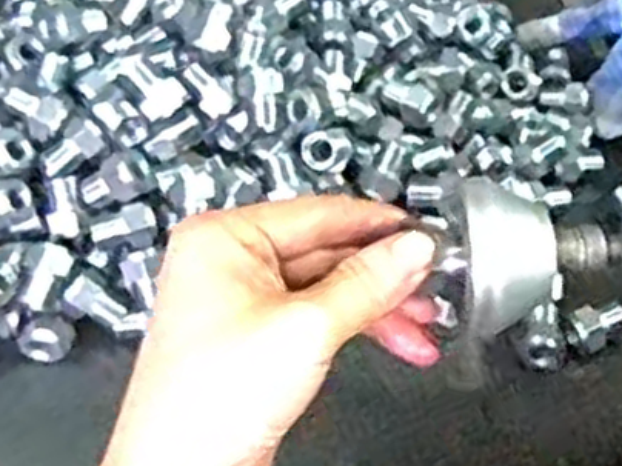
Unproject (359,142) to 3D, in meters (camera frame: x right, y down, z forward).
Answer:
(0.025, -0.047, 0.540)

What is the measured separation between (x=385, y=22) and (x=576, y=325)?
19.8 cm

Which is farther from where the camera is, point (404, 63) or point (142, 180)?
point (404, 63)

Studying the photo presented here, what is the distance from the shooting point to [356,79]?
22.43 inches

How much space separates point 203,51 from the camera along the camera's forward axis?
1.711ft

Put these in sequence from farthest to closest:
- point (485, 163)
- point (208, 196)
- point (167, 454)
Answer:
point (485, 163)
point (208, 196)
point (167, 454)

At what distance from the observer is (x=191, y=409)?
0.32m

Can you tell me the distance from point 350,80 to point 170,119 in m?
0.10

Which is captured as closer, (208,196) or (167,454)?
(167,454)

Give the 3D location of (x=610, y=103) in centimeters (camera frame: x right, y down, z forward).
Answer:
(17.6, -7.5, 59.7)

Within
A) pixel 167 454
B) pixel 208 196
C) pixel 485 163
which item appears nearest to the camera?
pixel 167 454

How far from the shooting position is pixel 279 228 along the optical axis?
349mm

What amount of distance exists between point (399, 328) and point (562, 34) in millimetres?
308

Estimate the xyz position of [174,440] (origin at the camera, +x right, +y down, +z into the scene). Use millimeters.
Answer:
(-38, 59, 313)

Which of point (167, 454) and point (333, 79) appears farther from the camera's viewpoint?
point (333, 79)

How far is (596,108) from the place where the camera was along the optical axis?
23.78 inches

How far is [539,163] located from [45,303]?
26.0 cm

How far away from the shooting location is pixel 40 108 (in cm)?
50.2

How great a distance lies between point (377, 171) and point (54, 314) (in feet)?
0.54

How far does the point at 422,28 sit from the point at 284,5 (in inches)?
3.49

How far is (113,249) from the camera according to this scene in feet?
1.66

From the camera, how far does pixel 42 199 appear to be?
524mm

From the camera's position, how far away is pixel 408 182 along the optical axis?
1.709 feet
